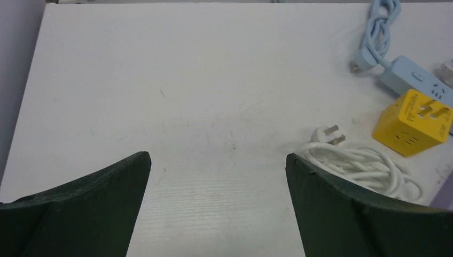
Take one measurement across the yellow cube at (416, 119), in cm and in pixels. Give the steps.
Actual size ~ 8.4 cm
Endpoints: (400, 154), (428, 97)
Size in the image = sqrt((428 - 400)**2 + (154 - 97)**2) = 64 px
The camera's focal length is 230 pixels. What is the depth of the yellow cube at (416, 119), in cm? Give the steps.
Depth = focal length * actual size / size in the image = 230 * 8.4 / 64 = 30.2 cm
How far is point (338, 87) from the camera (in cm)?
37.5
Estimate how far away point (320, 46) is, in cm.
40.6
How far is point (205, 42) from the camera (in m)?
0.389
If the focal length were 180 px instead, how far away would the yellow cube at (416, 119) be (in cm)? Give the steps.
Depth = focal length * actual size / size in the image = 180 * 8.4 / 64 = 23.6 cm
